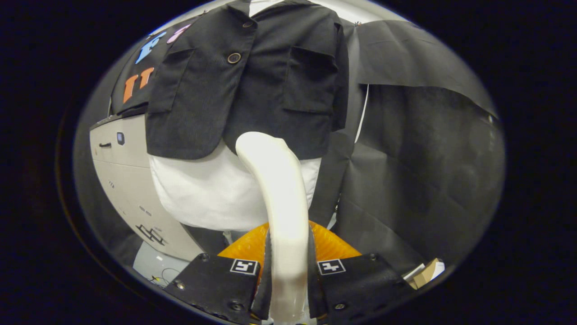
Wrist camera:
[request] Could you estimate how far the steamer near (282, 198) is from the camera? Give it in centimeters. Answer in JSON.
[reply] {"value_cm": 11.2}
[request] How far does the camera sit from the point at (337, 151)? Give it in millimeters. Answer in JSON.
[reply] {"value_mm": 783}
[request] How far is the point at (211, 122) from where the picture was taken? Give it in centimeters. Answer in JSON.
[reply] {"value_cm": 19.3}
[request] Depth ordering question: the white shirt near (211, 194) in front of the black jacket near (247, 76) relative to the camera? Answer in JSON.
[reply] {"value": false}
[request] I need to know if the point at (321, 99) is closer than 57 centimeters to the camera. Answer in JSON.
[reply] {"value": true}
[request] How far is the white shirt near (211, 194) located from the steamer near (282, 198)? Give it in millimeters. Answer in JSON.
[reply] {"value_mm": 188}
